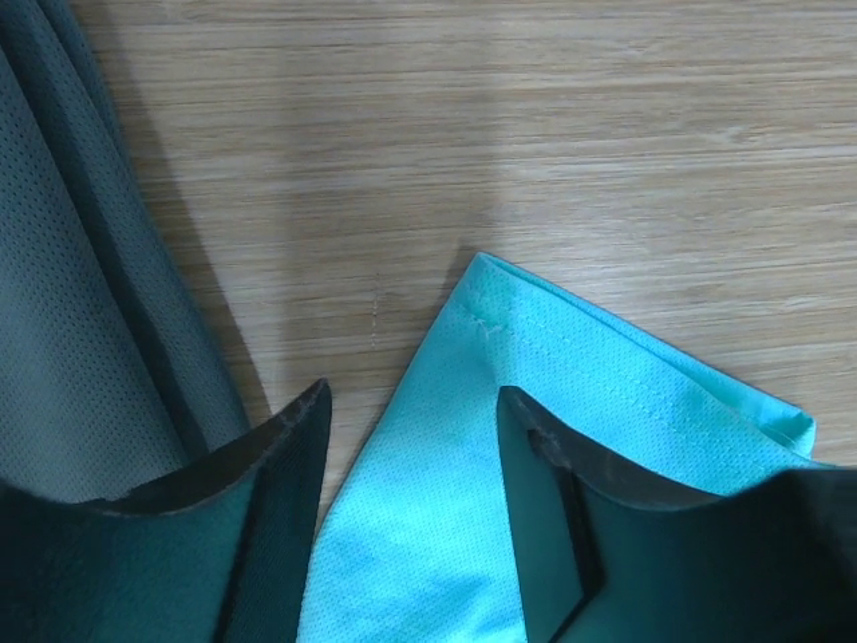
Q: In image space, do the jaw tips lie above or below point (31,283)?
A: below
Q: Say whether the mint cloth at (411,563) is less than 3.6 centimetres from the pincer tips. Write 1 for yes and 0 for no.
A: 0
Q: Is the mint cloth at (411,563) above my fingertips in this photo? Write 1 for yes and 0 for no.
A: 0
